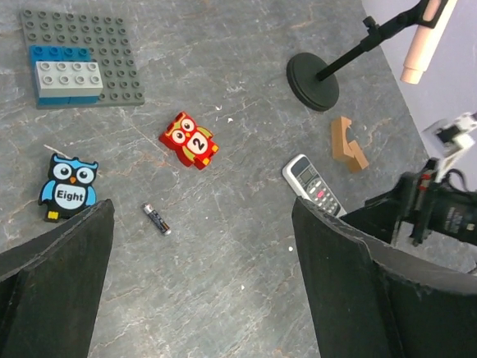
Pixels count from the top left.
What about the red owl toy @ (186, 138), within 5 inches of the jaw tips? (Y/N)
=> N
How far to go forward till I'm level with the blue owl toy @ (68, 194)?
=> 4.9 inches
Give the horizontal offset in the image from the fingertips to the blue owl toy @ (68, 194).
=> left by 5.5 inches
What depth does the camera see the white remote control @ (300, 173) at?
=> 21.1 inches
